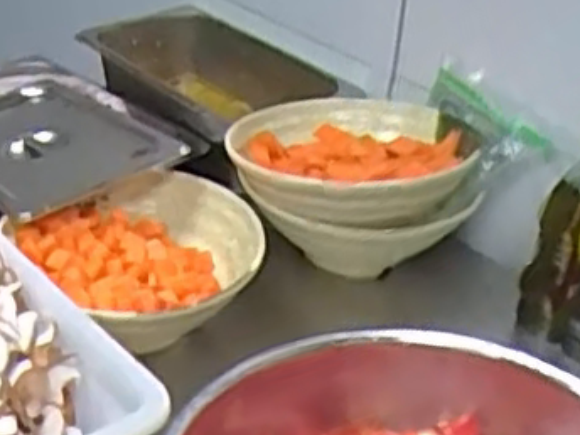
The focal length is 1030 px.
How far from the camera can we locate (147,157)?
96.4 cm

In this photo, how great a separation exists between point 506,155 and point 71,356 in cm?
44.2

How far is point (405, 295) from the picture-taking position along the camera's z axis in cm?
101.4

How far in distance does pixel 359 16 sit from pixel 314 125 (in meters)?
0.395

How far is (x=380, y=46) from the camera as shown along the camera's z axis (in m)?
1.430

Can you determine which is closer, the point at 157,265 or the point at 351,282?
the point at 157,265

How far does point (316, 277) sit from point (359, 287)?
0.141 ft

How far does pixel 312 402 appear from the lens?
740 mm

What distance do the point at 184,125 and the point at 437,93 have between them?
0.885ft

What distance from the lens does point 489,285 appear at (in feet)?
3.363

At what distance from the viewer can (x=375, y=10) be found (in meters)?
1.367

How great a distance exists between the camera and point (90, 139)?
1046 mm

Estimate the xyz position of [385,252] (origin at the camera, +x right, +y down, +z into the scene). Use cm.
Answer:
(8.4, 3.1, 95.3)

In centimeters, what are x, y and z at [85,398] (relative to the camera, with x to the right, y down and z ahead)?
(-14.3, 12.7, 71.1)

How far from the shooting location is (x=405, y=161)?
98.4 cm

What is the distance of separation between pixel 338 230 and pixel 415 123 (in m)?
0.150

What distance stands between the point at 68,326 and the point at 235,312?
0.895 feet

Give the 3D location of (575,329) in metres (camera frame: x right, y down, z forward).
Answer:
(0.239, 0.095, 0.914)

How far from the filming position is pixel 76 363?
28.05 inches
